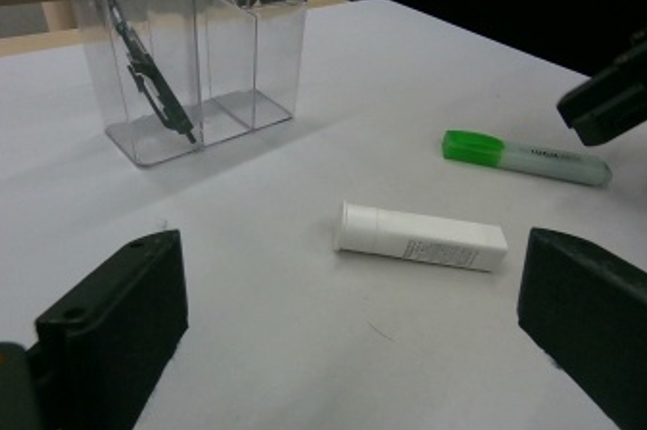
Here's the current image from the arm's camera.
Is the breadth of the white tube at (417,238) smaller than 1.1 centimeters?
nope
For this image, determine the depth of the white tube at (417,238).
approx. 21.3 centimeters
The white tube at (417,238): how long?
approx. 8.8 centimeters
